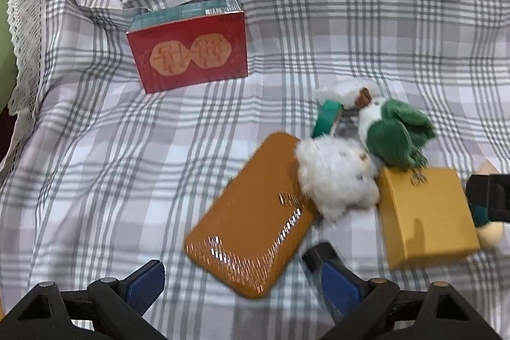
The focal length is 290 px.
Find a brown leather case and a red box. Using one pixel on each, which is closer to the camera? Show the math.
Brown leather case: pixel (251, 232), depth ≈ 22.4 cm
Red box: pixel (191, 43), depth ≈ 29.5 cm
Compare the depths: 22.4 < 29.5
Answer: brown leather case
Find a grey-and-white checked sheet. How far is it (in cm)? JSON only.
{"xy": [110, 171], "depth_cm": 27.2}
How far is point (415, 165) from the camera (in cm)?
22.0
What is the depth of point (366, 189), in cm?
20.4
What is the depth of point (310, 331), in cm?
19.5
